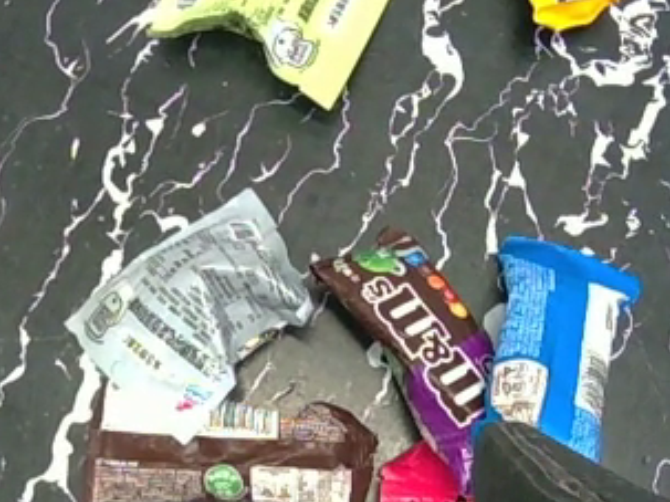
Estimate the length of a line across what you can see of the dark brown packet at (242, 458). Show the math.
Actual span ≈ 12.2 cm
Opposite edges: (88, 449), (375, 466)
Apparent span = √((375 - 88)² + (466 - 449)²) = 288 px
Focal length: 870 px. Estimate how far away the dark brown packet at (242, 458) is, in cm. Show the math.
Distance from the camera = focal length × actual span / apparent span = 870 × 12.2 / 288 = 36.9 cm
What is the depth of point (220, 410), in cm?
35.4
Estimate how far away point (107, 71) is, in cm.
42.0
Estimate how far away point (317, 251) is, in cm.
40.0
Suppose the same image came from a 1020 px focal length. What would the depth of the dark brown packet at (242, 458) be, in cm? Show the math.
Distance from the camera = focal length × actual span / apparent span = 1020 × 12.2 / 288 = 43.2 cm
